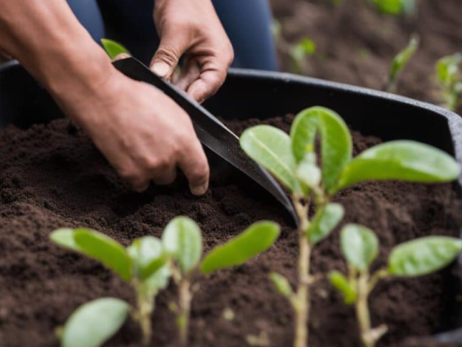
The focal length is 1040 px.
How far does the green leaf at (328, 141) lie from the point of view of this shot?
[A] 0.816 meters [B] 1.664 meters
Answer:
A
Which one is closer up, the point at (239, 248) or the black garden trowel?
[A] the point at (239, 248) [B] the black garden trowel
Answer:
A
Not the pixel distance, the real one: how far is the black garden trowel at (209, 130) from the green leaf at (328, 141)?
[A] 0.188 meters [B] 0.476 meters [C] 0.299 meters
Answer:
A
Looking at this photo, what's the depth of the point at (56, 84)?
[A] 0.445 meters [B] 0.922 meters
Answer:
B
